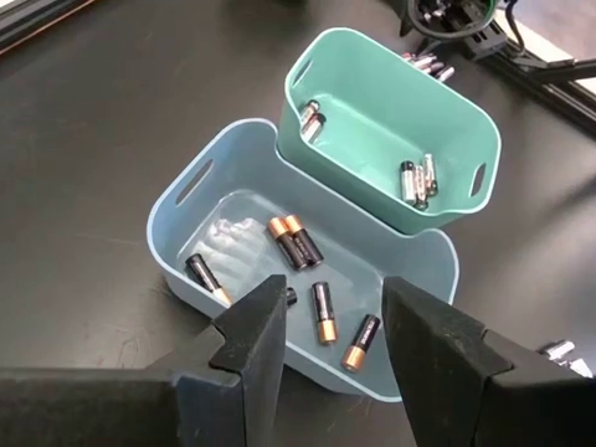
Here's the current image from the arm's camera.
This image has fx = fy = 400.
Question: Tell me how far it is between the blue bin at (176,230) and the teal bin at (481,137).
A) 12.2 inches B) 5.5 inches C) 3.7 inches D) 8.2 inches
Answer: A

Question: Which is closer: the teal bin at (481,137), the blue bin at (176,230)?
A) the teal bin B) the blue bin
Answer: B

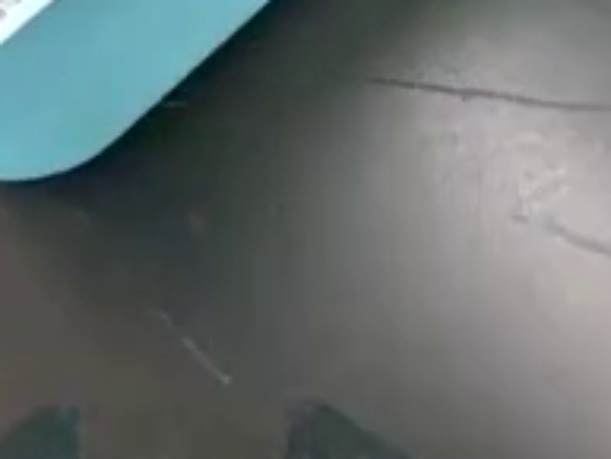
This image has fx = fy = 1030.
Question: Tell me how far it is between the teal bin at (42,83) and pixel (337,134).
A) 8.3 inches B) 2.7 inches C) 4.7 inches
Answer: B

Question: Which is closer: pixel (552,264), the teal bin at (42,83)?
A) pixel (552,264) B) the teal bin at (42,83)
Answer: B

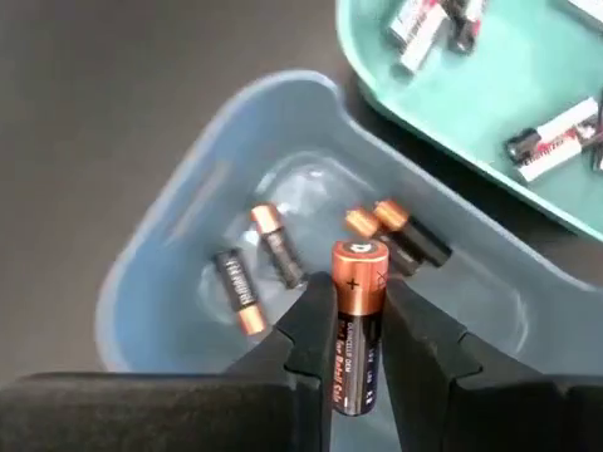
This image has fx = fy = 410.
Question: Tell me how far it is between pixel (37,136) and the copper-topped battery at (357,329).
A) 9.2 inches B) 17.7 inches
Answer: A

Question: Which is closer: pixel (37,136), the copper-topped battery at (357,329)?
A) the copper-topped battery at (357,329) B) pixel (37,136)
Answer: A

